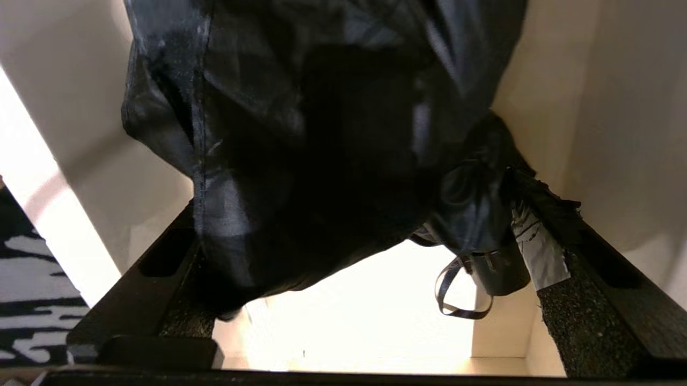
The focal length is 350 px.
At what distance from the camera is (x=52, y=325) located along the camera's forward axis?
2.525 feet

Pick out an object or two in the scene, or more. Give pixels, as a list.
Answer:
- short handle (496, 271)
- shiny fabric (322, 106)

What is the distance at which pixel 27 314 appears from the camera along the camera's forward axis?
760 millimetres

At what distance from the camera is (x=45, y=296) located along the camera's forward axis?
72.7 cm
